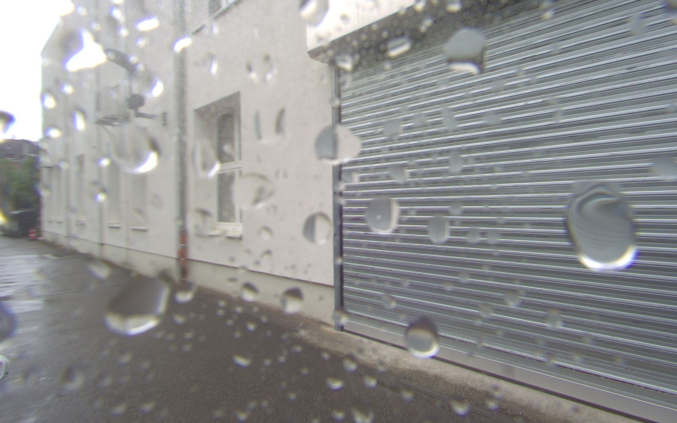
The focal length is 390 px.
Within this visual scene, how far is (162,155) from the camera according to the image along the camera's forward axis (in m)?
8.43

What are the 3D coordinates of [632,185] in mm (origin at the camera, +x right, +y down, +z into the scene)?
(2073, -178, 2652)

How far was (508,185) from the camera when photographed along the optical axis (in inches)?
127

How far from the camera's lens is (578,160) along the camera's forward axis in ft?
9.50

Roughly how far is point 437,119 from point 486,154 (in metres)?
0.61

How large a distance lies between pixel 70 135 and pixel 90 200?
145 inches

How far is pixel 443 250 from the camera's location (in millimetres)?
3666

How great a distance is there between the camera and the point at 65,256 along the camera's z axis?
40.4ft

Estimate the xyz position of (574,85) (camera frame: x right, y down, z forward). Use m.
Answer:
(1.80, -0.92, 2.86)

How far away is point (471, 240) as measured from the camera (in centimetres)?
349

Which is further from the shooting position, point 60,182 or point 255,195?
point 60,182

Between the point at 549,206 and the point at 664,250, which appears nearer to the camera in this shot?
the point at 664,250

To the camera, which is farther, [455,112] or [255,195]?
[255,195]

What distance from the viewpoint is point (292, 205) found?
540 cm

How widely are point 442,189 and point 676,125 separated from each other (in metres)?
1.76

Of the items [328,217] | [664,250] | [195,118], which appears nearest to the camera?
[664,250]

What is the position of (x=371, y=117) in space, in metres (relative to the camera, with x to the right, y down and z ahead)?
(0.37, -0.99, 4.20)

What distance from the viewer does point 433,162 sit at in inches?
148

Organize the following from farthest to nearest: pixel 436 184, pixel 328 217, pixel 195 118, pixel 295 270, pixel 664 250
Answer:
1. pixel 195 118
2. pixel 295 270
3. pixel 328 217
4. pixel 436 184
5. pixel 664 250

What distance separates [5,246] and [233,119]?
1394cm

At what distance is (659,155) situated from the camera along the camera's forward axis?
2540mm

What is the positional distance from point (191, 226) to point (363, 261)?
4.66 metres

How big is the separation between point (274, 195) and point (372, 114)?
2088 mm
